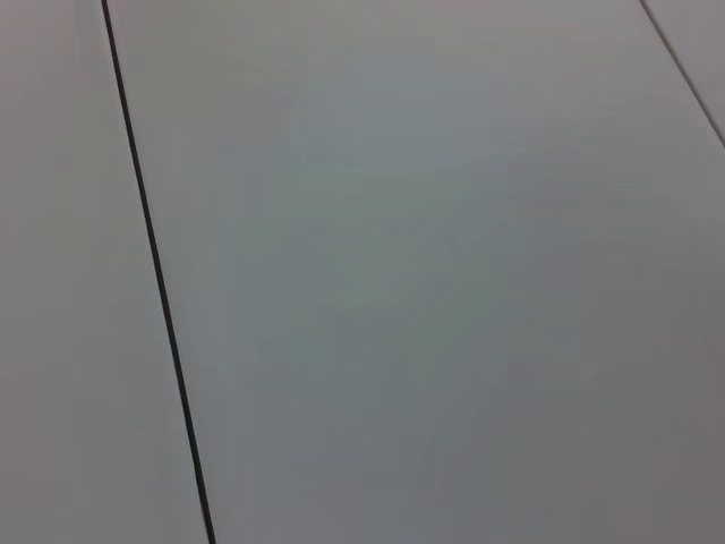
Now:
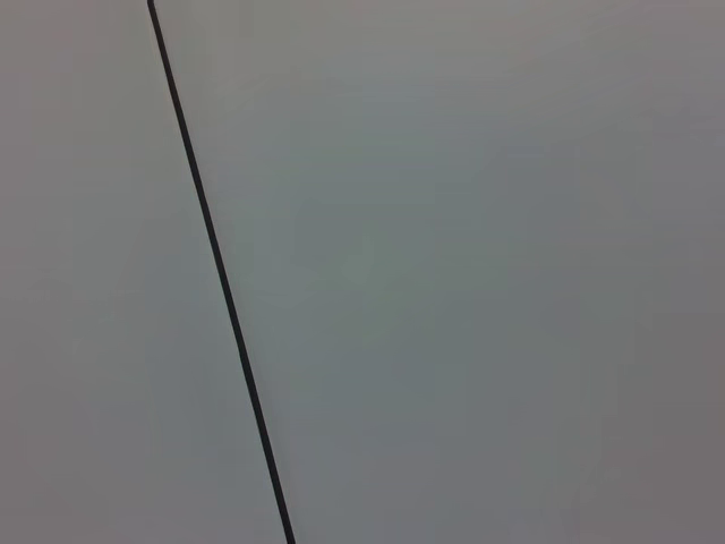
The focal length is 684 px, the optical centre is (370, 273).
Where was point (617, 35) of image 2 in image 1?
[539, 200]
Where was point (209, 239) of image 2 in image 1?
[174, 375]
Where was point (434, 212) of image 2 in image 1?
[377, 352]
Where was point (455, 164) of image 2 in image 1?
[397, 310]
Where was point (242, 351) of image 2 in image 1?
[198, 480]
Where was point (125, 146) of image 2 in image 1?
[105, 290]
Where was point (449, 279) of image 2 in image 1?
[388, 414]
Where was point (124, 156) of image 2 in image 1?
[103, 300]
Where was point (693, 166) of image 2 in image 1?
[604, 315]
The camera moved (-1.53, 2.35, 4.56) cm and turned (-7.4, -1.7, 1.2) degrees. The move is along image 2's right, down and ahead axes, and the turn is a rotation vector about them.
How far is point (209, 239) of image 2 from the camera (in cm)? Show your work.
Match in image 1: (174, 375)
Lens distortion: small
With the camera's turn undone = (174, 375) rotated by (7.4, 1.7, -1.2) degrees = (199, 289)
Disparity in y = 289 - 239 = 50 px
Pixels from centre = 289 - 273 = 16 px
Depth = (focal length * move down - pixels from centre * move ahead) / disparity = (684 * 2.35 - 16 * 4.56) / 50 = (1607.4 - 72.96) / 50 = 1534.44 / 50 = 30.7 cm
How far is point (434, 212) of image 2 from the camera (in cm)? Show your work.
Match in image 1: (377, 352)
Lens distortion: small
With the camera's turn undone = (377, 352) rotated by (7.4, 1.7, -1.2) degrees = (398, 263)
Disparity in y = 263 - 212 = 51 px
Pixels from centre = 263 - 273 = -10 px
Depth = (focal length * move down - pixels from centre * move ahead) / disparity = (684 * 2.35 - (-10) * 4.56) / 51 = (1607.4 - (-45.6)) / 51 = 1653 / 51 = 32.4 cm
